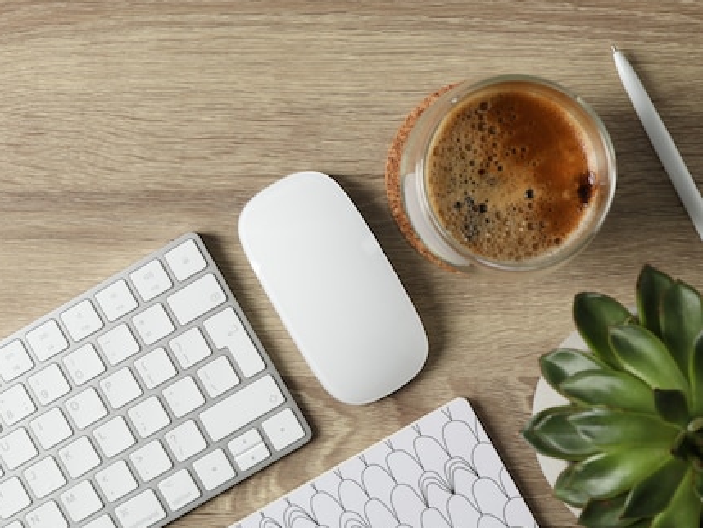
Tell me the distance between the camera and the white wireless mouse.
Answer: Looking through the camera, the white wireless mouse is about 32.0 inches away.
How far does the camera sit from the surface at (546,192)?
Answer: The surface at (546,192) is at a depth of 31.5 inches.
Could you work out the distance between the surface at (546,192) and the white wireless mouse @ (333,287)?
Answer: The Euclidean distance from the surface at (546,192) to the white wireless mouse @ (333,287) measures 4.2 inches.
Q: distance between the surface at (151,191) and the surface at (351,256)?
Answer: The 3D distance between the surface at (151,191) and the surface at (351,256) comes to 4.0 inches.
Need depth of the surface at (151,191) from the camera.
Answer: The surface at (151,191) is at a depth of 33.0 inches.
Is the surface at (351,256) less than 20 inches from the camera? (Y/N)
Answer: N
